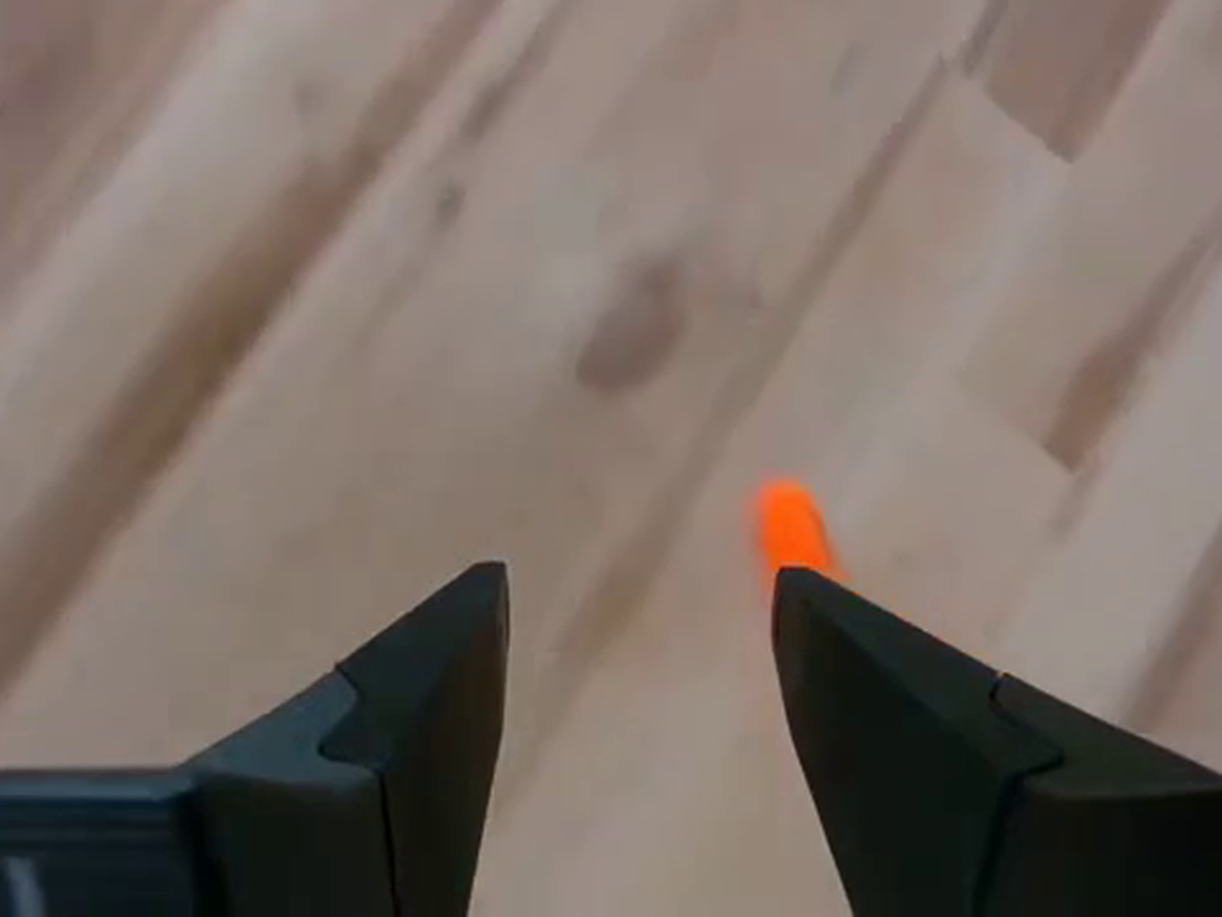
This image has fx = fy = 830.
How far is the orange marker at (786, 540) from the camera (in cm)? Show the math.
Physical size ≈ 1.6 cm
Endpoints: (761, 551), (824, 525)
Size in pixels = √((824 − 761)² + (551 − 525)²) = 68 px
Distance = focal length × physical size ÷ size in pixels = 830 × 1.6 ÷ 68 = 19.5 cm
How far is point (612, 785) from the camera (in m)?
0.184
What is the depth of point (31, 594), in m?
0.163
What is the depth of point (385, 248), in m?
0.176
